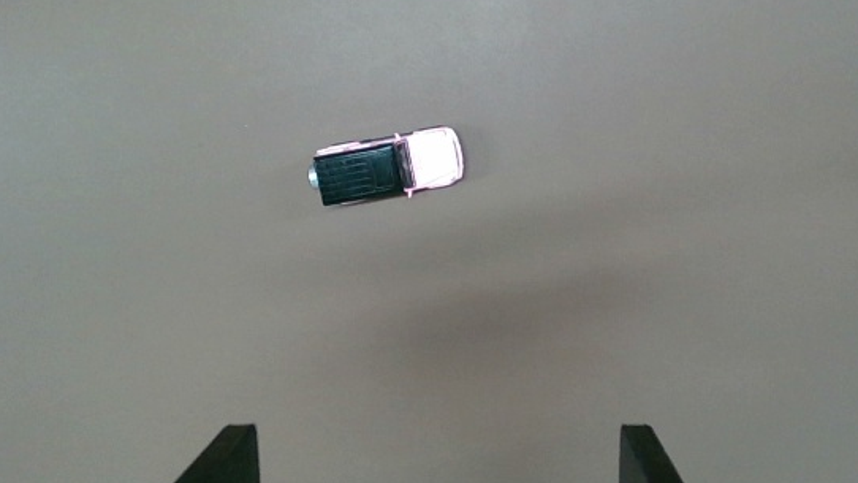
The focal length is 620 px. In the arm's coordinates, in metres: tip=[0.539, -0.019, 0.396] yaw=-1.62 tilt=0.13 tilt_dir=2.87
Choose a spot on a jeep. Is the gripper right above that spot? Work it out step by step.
Jeep: pixel (387, 168)
Where the gripper would land: (480, 180)
Error right in the image ≈ -0.080 m
Error up in the image ≈ 0.017 m
Image right, in the arm's axes = (cos(yaw), sin(yaw)) = (cos(-1.62), sin(-1.62)) = (-0.049, -0.999)
Image up, in the arm's axes = (-sin(yaw), cos(yaw)) = (0.999, -0.049)
Move = error right × image right + error up × image up = -0.080 × (-0.049, -0.999) + 0.017 × (0.999, -0.049) = (0.021, 0.079) m
Goal = tip + move = (0.539, -0.019) + (0.021, 0.079) = (0.560, 0.060) m
Distance to move = √(0.021² + 0.079²) = 0.082 m
Lined up (within 0.02 m)? 0.082 ≥ 0.02, so no
